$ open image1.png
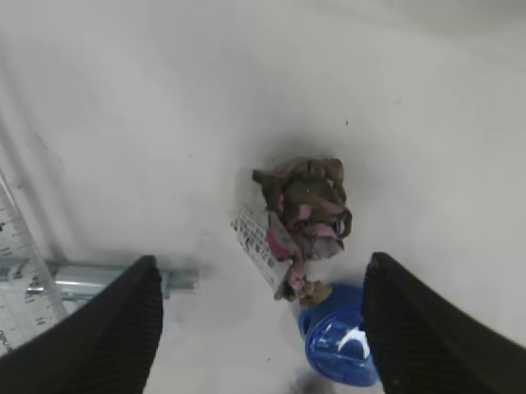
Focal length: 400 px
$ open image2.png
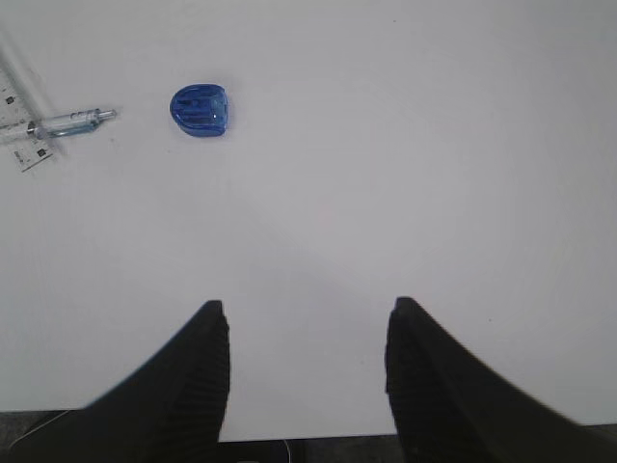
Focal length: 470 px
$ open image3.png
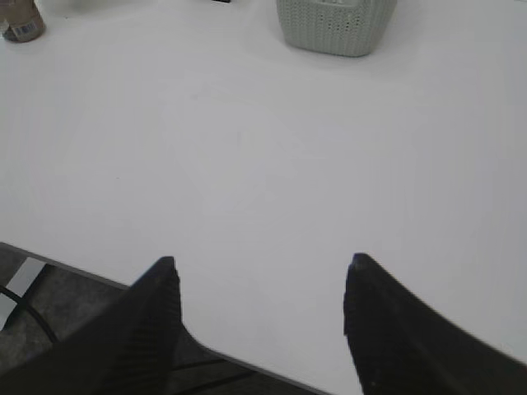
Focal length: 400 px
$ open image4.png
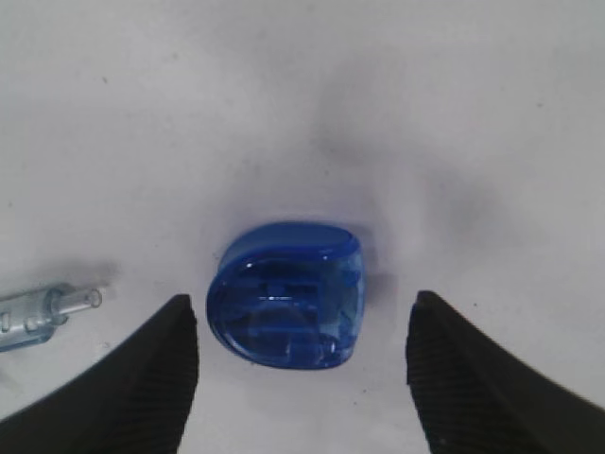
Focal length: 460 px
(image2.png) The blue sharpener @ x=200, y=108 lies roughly 262 mm from the fingertips.
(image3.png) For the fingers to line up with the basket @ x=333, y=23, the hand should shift 94 mm to the right.
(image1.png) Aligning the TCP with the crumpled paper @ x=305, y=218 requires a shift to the right.
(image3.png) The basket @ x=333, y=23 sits 481 mm from the camera.
